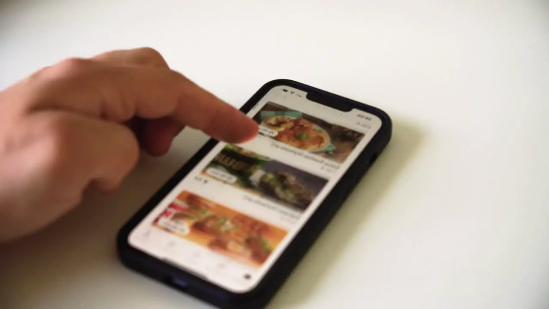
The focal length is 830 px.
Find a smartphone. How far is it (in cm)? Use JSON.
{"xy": [255, 196], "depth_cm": 41.7}
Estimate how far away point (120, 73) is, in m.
0.408
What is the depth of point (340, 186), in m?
0.420
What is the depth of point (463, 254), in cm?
40.0
